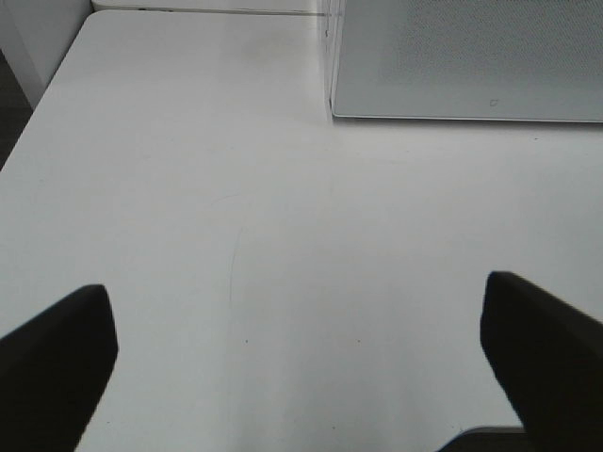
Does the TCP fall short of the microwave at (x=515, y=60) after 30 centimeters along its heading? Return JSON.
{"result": true}

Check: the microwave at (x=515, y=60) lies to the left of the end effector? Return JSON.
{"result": false}

